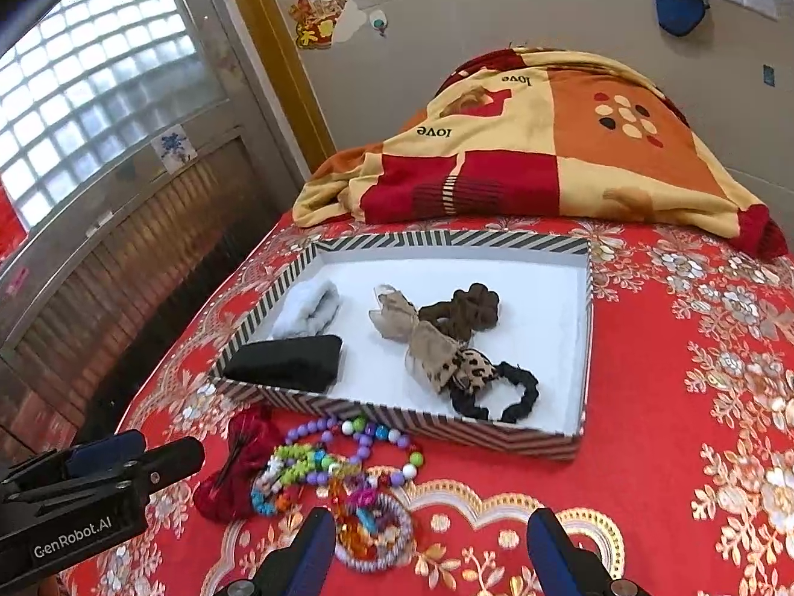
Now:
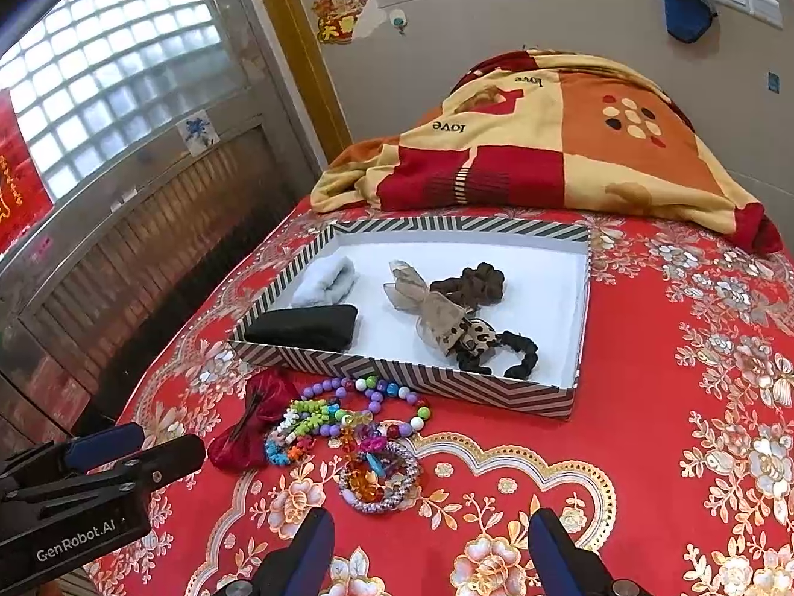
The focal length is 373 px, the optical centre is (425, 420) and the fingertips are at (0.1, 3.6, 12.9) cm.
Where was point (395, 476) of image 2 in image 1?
[389, 529]
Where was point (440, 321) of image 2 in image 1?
[431, 357]
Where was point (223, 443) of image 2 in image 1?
[208, 489]
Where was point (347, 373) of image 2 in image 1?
[333, 415]
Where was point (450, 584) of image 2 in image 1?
out of view
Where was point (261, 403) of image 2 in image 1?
[245, 448]
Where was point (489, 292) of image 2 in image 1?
[483, 318]
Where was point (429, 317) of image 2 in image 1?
[419, 351]
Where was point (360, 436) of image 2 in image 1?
[349, 485]
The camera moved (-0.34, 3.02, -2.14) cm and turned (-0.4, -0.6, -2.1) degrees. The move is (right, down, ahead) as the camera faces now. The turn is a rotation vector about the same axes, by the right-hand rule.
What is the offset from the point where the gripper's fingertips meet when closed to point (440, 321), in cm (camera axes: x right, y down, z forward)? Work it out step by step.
Same point in image 1: (431, 357)
Lens distortion: small
Corrected for the turn = (431, 357) rotated by (0.4, 0.6, 2.1) degrees = (437, 355)
Disparity in y = 355 - 321 = 34 px
Pixels from centre = 355 - 420 = -65 px
Depth = (focal length × move down - pixels from centre × move ahead) / disparity = (373 × 3.02 - (-65) × (-2.14)) / 34 = (1126.46 - 139.1) / 34 = 987.36 / 34 = 29.0 cm
Right of the camera ≈ 1.2 cm
Down from the camera ≈ -7.9 cm
Offset = (right, down, depth) - fingertips = (1.2, -7.9, 29.0) - (0.1, 3.6, 12.9) = (1.1, -11.5, 16.1) cm
Would closing now pinch that exact spot? no
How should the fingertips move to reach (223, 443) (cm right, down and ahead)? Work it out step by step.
Same point in image 1: (208, 489)
Lens distortion: too large to triangulate
Depth by eye ≈ 29.6 cm
Right of the camera ≈ -17.9 cm
Down from the camera ≈ 2.0 cm
Offset = (right, down, depth) - fingertips = (-17.9, 2.0, 29.6) - (0.1, 3.6, 12.9) = (-18.0, -1.6, 16.7) cm
Would closing now pinch that exact spot? no
